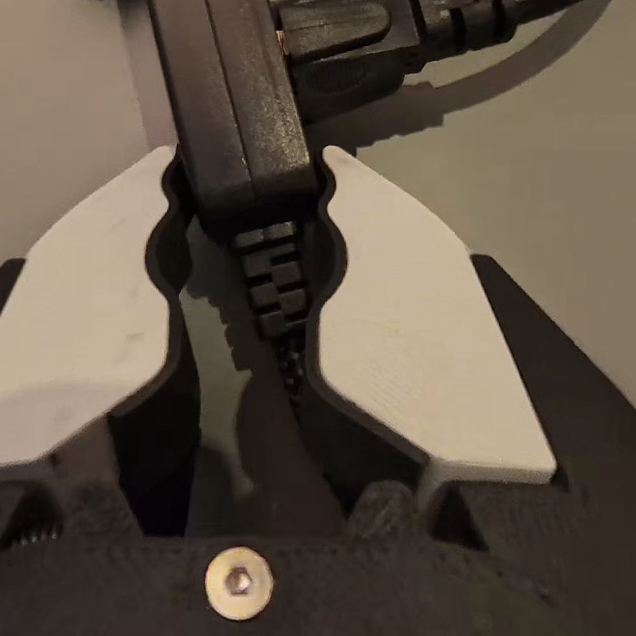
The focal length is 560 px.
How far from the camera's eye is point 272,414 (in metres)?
0.151

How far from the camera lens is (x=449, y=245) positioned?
3.86 inches

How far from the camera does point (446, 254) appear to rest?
0.096m

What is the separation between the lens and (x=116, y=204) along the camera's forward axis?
10.0cm

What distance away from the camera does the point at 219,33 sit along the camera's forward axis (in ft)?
0.325

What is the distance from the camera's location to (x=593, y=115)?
0.165 m

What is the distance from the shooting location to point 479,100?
0.161 meters

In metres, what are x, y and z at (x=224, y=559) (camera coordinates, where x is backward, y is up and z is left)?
(-0.058, -0.021, 0.009)

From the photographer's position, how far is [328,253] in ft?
0.331

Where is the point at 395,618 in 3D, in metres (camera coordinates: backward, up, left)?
(-0.056, -0.024, -0.006)

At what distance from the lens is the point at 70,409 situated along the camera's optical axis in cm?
7.0

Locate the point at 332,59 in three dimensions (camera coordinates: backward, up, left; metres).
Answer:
(-0.110, 0.054, -0.003)
